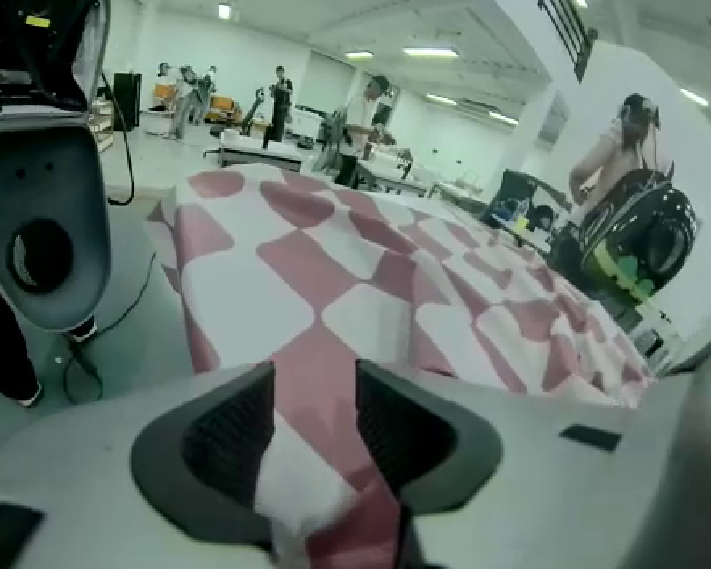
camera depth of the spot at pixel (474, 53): 2.7 m
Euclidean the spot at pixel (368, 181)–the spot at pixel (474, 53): 3.3 m
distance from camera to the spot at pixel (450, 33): 2.3 m
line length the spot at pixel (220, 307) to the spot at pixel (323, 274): 0.1 m
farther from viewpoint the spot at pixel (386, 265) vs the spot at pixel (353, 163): the spot at pixel (353, 163)
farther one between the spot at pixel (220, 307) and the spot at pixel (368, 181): the spot at pixel (368, 181)
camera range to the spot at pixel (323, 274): 0.2 m
